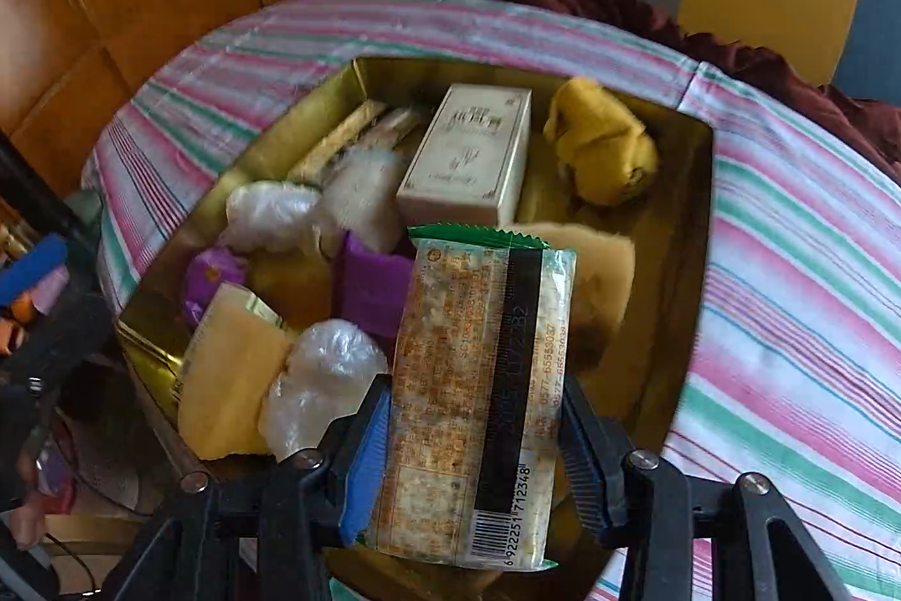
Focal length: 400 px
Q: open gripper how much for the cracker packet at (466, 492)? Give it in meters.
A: Something like 0.047 meters.
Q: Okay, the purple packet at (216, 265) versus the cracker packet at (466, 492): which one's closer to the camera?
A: The cracker packet is closest.
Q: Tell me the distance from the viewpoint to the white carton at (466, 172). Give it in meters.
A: 0.187 meters or so.
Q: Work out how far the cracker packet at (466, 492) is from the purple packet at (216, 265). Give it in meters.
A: About 0.191 meters apart.
